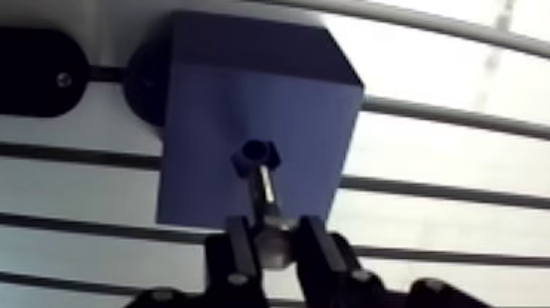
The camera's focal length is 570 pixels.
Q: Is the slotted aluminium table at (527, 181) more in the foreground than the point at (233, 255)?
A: No
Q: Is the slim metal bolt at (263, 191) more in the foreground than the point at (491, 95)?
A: Yes
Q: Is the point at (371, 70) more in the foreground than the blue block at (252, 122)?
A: No
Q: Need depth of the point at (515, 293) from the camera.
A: 396 mm
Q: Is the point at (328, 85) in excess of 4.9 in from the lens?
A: Yes
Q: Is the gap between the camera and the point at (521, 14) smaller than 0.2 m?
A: No
